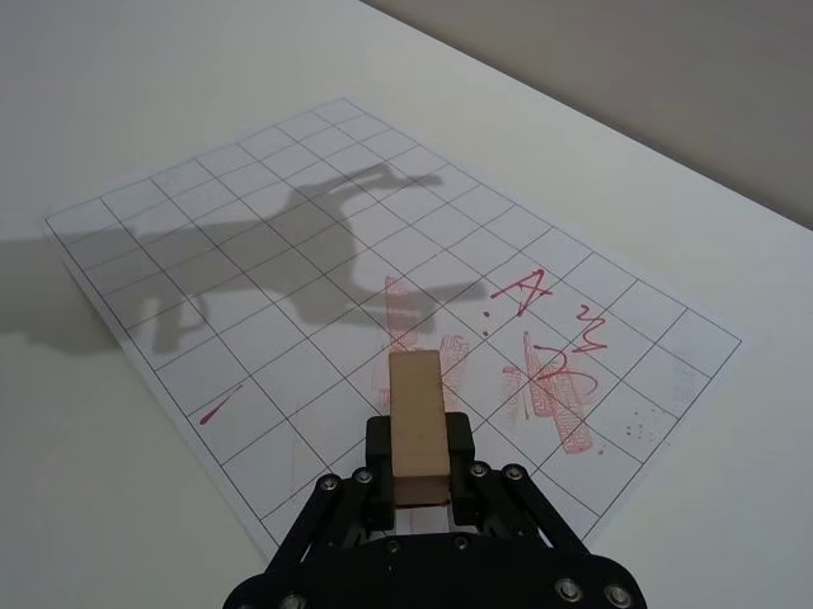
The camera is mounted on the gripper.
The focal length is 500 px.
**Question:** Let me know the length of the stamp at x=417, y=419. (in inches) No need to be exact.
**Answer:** 2

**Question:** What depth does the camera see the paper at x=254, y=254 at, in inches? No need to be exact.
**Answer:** 10

